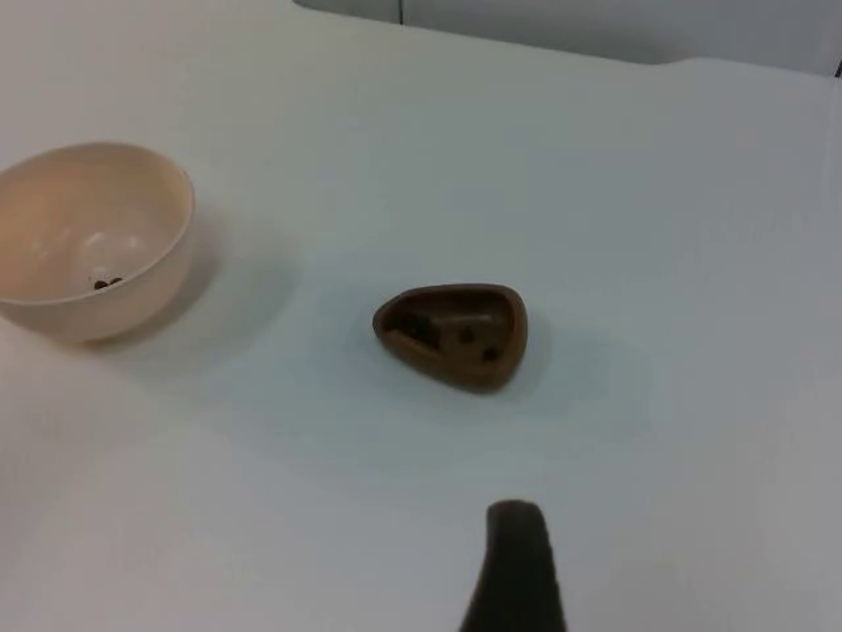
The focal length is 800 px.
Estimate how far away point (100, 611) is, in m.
0.398
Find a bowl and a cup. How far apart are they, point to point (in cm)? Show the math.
Bowl: at (91, 238), depth ≈ 55.7 cm
Cup: at (451, 333), depth ≈ 48.7 cm
Gap across the image ≈ 25.4 cm
Depth gap = 55.7 - 48.7 = 7.0 cm
Total distance = √(gap across the image² + depth gap²) = √(25.4² + 7.0²) = 26.3 cm
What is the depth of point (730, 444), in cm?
44.8
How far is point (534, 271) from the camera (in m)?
0.542
